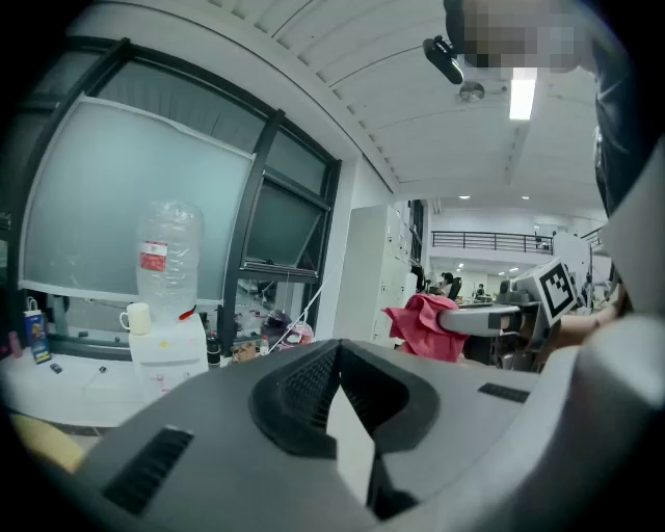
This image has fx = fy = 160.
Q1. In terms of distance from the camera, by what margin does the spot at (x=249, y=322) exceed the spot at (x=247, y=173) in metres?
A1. 0.38 meters.

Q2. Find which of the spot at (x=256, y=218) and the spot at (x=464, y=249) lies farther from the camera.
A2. The spot at (x=464, y=249).

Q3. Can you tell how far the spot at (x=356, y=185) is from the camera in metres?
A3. 1.70 meters.

